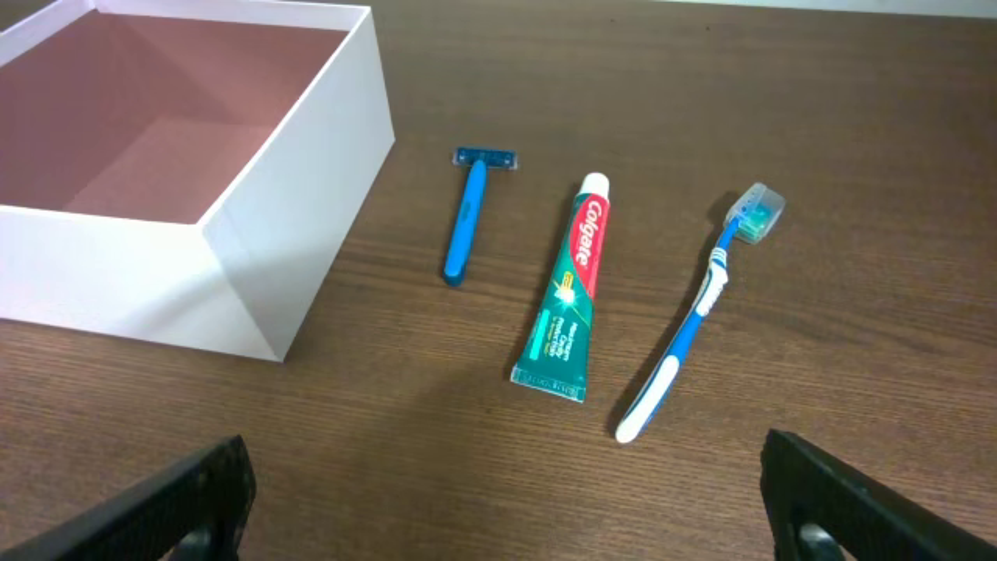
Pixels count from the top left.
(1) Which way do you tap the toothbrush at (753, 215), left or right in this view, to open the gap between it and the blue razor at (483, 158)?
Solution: right
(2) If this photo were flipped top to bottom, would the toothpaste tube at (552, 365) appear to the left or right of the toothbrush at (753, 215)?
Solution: left
